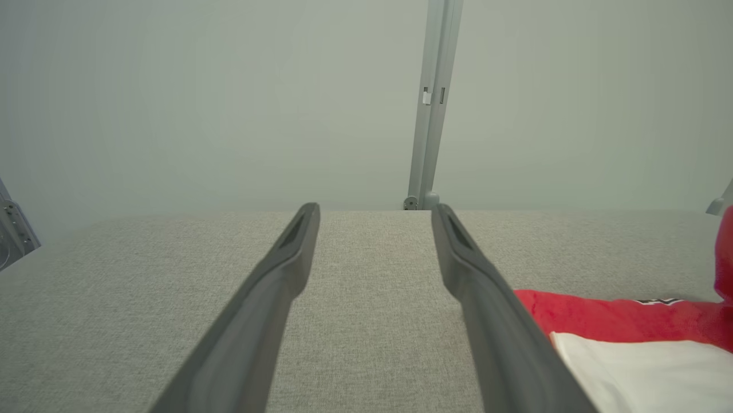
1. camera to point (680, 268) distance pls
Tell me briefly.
Point (680, 268) sits 0.292 m from the camera.
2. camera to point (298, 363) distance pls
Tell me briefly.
Point (298, 363) sits 0.187 m from the camera.
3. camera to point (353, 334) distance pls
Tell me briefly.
Point (353, 334) sits 0.208 m from the camera.
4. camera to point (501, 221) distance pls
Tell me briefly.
Point (501, 221) sits 0.382 m from the camera.
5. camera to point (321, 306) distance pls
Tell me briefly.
Point (321, 306) sits 0.230 m from the camera.
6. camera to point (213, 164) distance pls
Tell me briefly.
Point (213, 164) sits 0.633 m from the camera.
